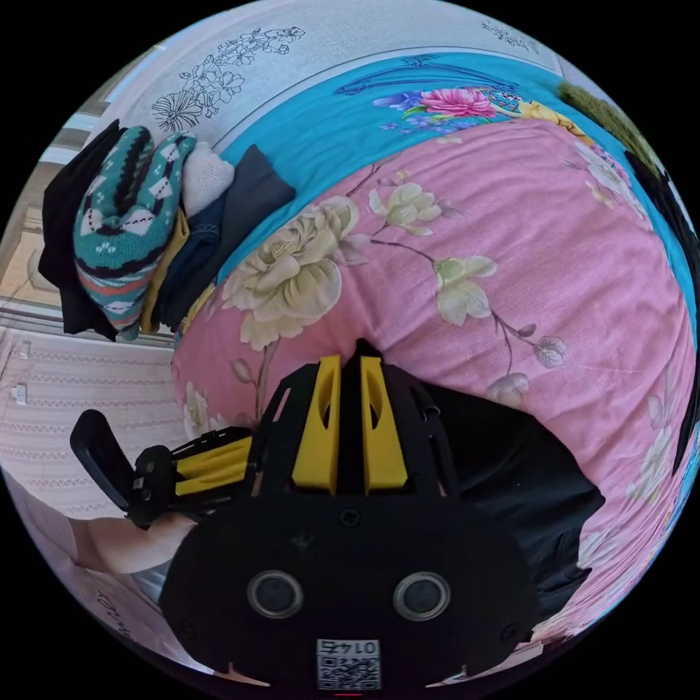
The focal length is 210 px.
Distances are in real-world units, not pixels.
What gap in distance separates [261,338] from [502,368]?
22.3cm

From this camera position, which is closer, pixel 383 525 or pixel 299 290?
pixel 383 525

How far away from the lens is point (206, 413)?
24.5 centimetres

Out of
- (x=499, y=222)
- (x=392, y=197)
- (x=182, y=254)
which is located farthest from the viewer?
(x=182, y=254)

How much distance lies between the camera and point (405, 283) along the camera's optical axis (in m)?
0.159

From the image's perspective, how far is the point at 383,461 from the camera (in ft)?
0.210

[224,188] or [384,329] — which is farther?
[224,188]

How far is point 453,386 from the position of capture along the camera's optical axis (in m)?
0.136

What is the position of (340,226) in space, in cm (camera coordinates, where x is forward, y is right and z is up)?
(19.5, -0.7, 13.8)

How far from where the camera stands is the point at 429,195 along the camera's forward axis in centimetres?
15.7

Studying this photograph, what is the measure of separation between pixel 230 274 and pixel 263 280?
80mm

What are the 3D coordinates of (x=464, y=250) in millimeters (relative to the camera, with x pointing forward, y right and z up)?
(140, 96, 87)

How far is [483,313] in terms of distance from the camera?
13.1 cm

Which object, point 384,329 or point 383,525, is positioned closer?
point 383,525

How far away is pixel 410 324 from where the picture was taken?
154 mm

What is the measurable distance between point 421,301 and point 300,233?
16.8 centimetres

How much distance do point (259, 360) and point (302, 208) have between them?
205 millimetres

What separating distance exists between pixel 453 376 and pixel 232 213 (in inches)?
14.69

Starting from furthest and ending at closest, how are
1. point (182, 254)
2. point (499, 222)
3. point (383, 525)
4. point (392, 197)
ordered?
1. point (182, 254)
2. point (392, 197)
3. point (499, 222)
4. point (383, 525)

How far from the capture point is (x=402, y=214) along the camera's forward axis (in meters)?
0.167

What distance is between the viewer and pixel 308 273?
20.2cm

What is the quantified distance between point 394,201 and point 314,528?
0.808 feet

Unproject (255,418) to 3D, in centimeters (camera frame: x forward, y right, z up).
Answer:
(20.3, -9.9, -6.6)
